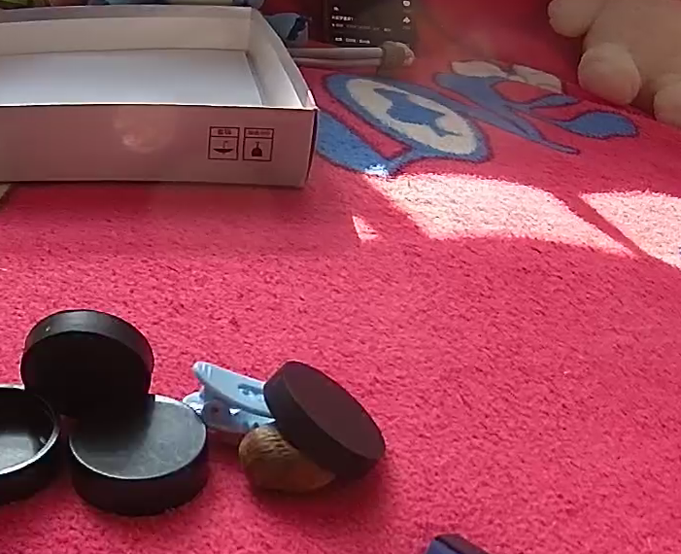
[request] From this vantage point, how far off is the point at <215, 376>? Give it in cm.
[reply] That's 17.6 cm.
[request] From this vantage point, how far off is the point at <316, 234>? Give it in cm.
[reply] That's 27.5 cm.
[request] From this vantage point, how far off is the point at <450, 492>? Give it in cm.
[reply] That's 17.1 cm.
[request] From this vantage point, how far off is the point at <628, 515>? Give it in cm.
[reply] That's 17.0 cm.
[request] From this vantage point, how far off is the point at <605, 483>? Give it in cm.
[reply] That's 17.8 cm.
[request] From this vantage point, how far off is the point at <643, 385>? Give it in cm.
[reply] That's 22.0 cm.
